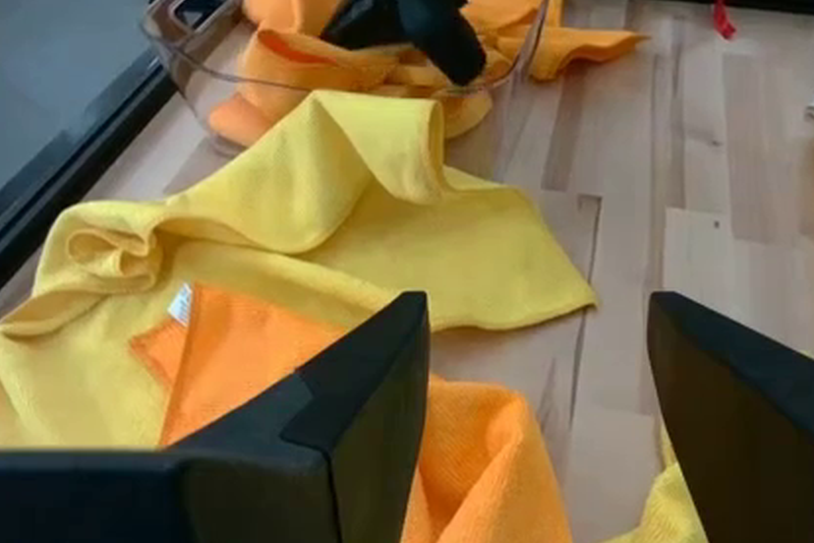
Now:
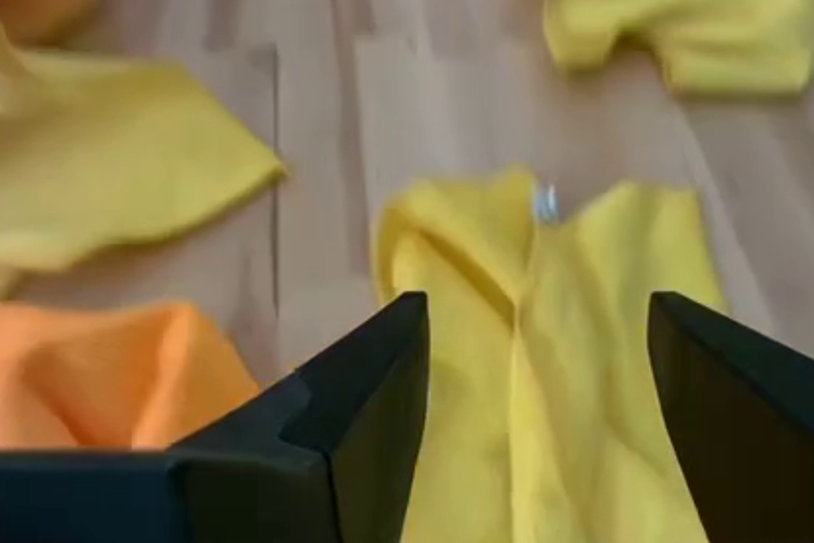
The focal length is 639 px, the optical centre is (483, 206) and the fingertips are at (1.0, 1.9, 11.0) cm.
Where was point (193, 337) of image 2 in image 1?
[522, 424]
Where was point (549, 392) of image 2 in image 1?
out of view
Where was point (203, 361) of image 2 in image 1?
[527, 448]
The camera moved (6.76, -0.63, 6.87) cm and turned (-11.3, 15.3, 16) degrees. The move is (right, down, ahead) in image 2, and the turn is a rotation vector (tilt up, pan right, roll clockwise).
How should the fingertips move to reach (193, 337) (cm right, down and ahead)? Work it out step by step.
Same point in image 1: (522, 424)
Lens distortion: small
Without the rotation = (522, 424) rotated by (11.3, -15.3, -16) degrees = (393, 298)
Disparity in x = 393 − 193 = 200 px
Pixels from centre = 393 − 483 = -90 px
Depth = (focal length × move right − pixels from centre × move ahead) ÷ disparity = (639 × 6.76 − (-90) × 6.87) ÷ 200 = (4319.64 − (-618.3)) ÷ 200 = 4937.94 ÷ 200 = 24.7 cm
Right of the camera = (x − centre x) × depth ÷ focal length = (193 − 483) × 24.7 ÷ 639 = -11.2 cm
Down from the camera = (y − centre y) × depth ÷ focal length = (337 − 206) × 24.7 ÷ 639 = 5.1 cm
From the fingertips = (right, down, depth) − fingertips = (-11.2, 5.1, 24.7) − (1.0, 1.9, 11.0) = (-12.2, 3.2, 13.7) cm
Between the fingers? no
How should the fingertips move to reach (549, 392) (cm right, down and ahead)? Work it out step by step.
Same point in image 1: out of view, so can't triangulate
Estimated depth ≈ 24.0 cm
Right of the camera = (x − centre x) × depth ÷ focal length = (549 − 483) × 24.0 ÷ 639 = 2.5 cm
Down from the camera = (y − centre y) × depth ÷ focal length = (392 − 206) × 24.0 ÷ 639 = 7.0 cm
From the fingertips = (right, down, depth) − fingertips = (2.5, 7.0, 24.0) − (1.0, 1.9, 11.0) = (1.5, 5.1, 13.0) cm
Between the fingers? no
